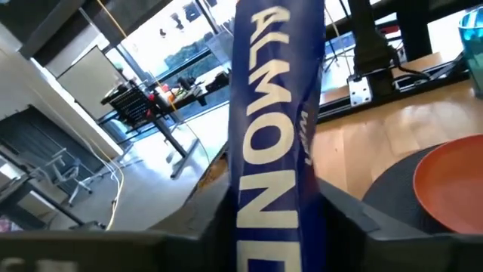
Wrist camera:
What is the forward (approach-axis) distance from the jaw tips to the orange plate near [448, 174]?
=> 25.0 cm
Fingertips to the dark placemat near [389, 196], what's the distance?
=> 40.0 cm
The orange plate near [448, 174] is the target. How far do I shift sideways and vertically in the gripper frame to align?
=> 31.8 cm to the right / 13.1 cm down
